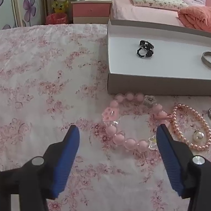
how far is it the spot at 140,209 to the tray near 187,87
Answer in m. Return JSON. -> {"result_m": 0.169}
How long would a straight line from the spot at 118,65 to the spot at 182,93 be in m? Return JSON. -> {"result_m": 0.114}
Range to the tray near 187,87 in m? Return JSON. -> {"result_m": 0.212}
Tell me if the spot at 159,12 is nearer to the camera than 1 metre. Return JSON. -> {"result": false}
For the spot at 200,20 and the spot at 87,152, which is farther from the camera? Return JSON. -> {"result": "spot at 200,20"}
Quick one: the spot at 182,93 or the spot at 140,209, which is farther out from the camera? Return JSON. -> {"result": "spot at 182,93"}
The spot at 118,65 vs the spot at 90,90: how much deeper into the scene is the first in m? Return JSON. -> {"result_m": 0.040}
